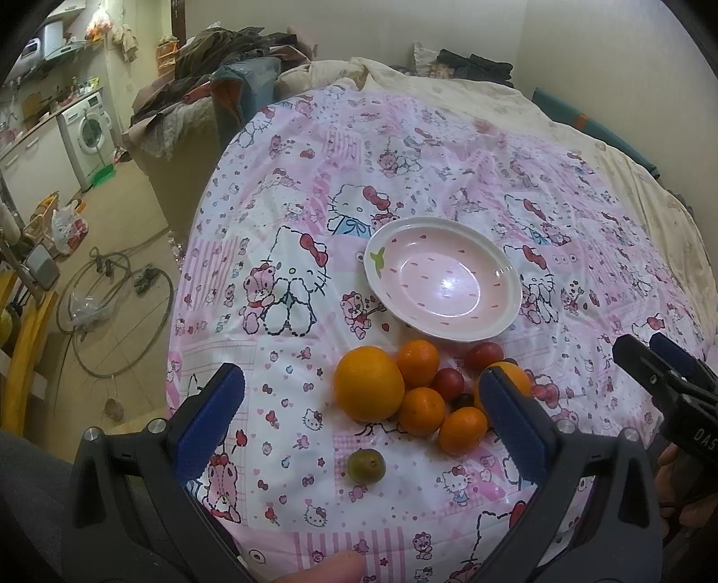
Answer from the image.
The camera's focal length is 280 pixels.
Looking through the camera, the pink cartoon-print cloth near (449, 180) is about 488 mm away.
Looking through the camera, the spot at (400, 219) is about 364 mm away.
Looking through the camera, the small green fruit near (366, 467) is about 168 mm away.
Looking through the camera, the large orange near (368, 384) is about 195 mm away.
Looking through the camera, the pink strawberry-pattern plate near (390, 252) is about 348 mm away.
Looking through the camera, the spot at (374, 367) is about 202 mm away.
